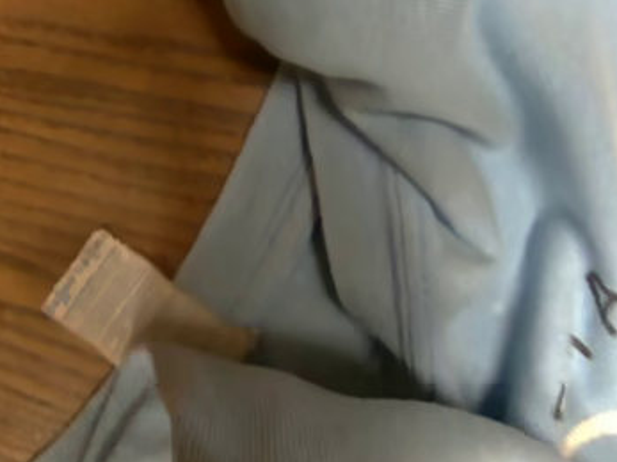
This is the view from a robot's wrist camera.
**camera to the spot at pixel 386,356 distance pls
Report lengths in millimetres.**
147

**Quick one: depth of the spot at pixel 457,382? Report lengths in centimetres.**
14.7

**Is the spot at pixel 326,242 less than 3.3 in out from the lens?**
No

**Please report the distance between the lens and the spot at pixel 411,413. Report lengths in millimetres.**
132

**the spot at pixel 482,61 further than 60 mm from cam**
Yes

